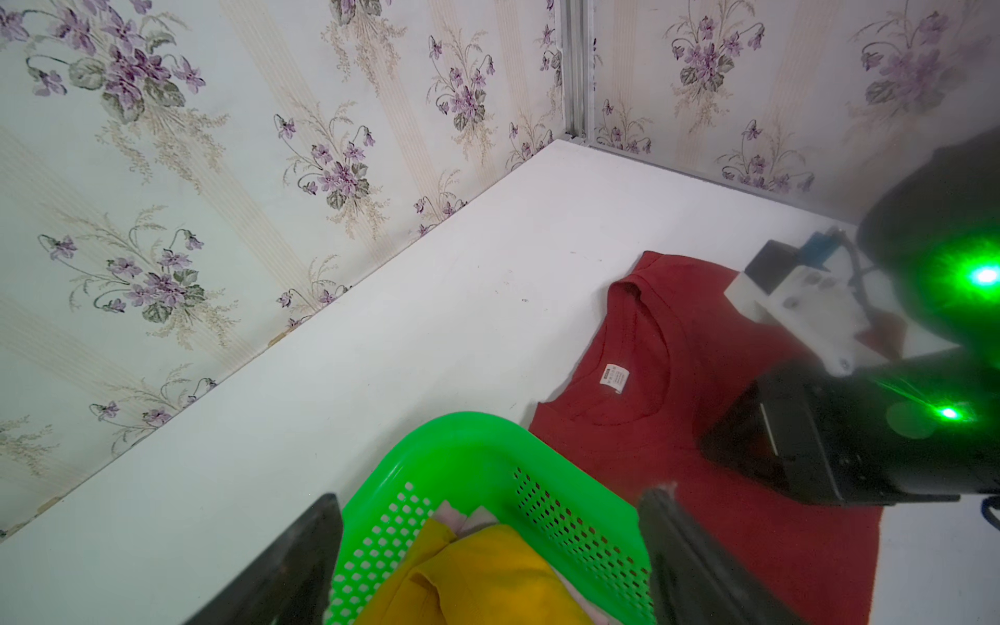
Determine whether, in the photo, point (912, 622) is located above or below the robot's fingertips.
Below
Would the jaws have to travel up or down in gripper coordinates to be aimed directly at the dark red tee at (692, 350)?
Down
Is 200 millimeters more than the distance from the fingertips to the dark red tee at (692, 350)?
No
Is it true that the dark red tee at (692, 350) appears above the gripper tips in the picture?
Yes
